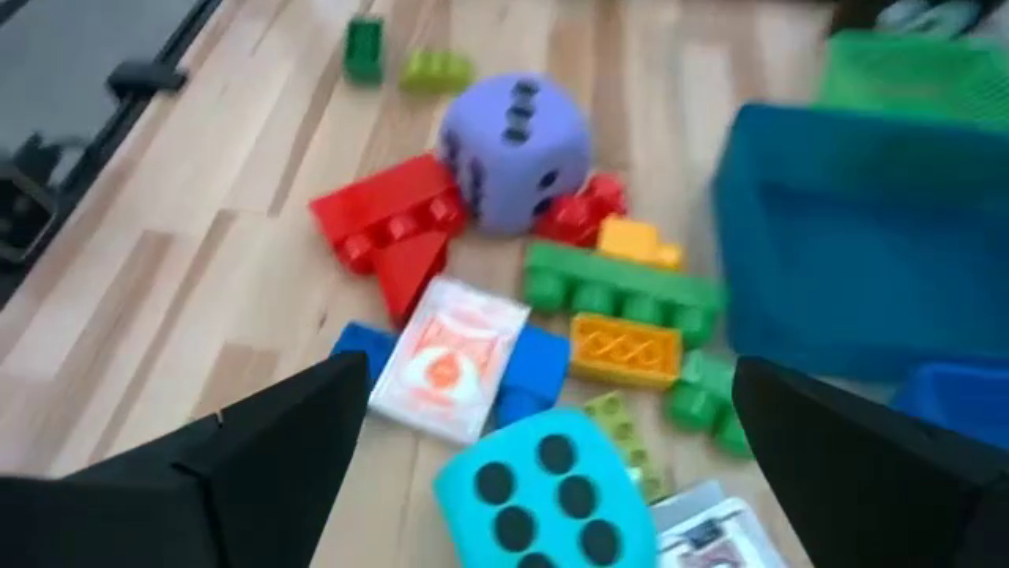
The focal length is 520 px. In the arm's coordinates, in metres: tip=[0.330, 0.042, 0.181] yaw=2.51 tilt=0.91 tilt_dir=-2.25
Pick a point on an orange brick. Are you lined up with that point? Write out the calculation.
Orange brick: at (629, 346)
Going straight down, the gripper lands at: (511, 483)
Gap right in the picture ≈ 0.076 m
Gap up in the picture ≈ 0.092 m
Picture right, in the arm's axes = (cos(yaw), sin(yaw)) = (cos(2.51), sin(2.51)) = (-0.807, 0.590)
Picture up, in the arm's axes = (-sin(yaw), cos(yaw)) = (-0.590, -0.807)
Move = gap right * picture right + gap up * picture up = 0.076 * (-0.807, 0.590) + 0.092 * (-0.590, -0.807) = (-0.116, -0.029) m
Goal = tip + move = (0.330, 0.042) + (-0.116, -0.029) = (0.214, 0.013) m
Distance to move = sqrt((-0.116)^2 + (-0.029)^2) = 0.120 m
Lined up (within 0.02 m)? 0.120 >= 0.02, so no
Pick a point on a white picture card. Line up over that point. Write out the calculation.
White picture card: at (450, 355)
Going straight down, the gripper lands at: (511, 483)
Gap right in the picture ≈ -0.031 m
Gap up in the picture ≈ 0.084 m
Picture right, in the arm's axes = (cos(yaw), sin(yaw)) = (cos(2.51), sin(2.51)) = (-0.807, 0.590)
Picture up, in the arm's axes = (-sin(yaw), cos(yaw)) = (-0.590, -0.807)
Move = gap right * picture right + gap up * picture up = -0.031 * (-0.807, 0.590) + 0.084 * (-0.590, -0.807) = (-0.025, -0.086) m
Goal = tip + move = (0.330, 0.042) + (-0.025, -0.086) = (0.305, -0.044) m
Distance to move = sqrt((-0.025)^2 + (-0.086)^2) = 0.090 m
Lined up to begin with (within 0.02 m)? 0.090 >= 0.02, so no
